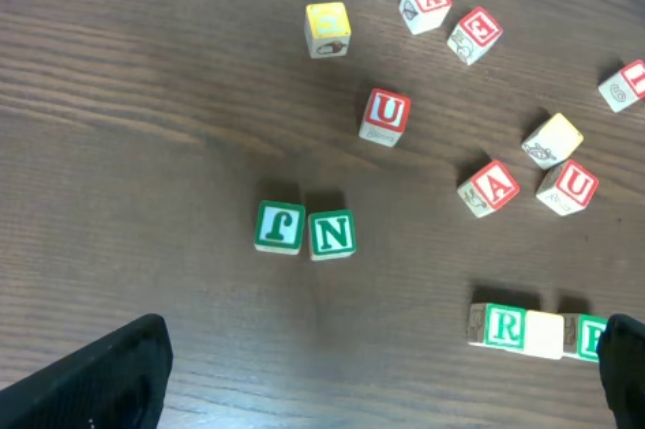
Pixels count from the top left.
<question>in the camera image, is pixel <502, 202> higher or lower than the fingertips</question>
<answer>In the camera image, pixel <502, 202> appears higher than the fingertips.</answer>
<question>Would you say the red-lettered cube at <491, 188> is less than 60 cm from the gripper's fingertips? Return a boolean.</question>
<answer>true</answer>
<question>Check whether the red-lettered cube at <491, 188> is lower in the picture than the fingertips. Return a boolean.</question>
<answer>False.</answer>
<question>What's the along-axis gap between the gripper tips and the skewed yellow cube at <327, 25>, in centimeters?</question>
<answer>I'd say 29.0 cm.</answer>
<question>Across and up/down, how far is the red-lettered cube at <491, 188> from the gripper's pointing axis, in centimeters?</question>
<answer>In the gripper's frame, pointing the fingers straight at the red-lettered cube at <491, 188> calls for a shift of 8.3 cm right and 7.7 cm down.</answer>
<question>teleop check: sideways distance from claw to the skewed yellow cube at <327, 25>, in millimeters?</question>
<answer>For the skewed yellow cube at <327, 25>: 41 mm left.</answer>
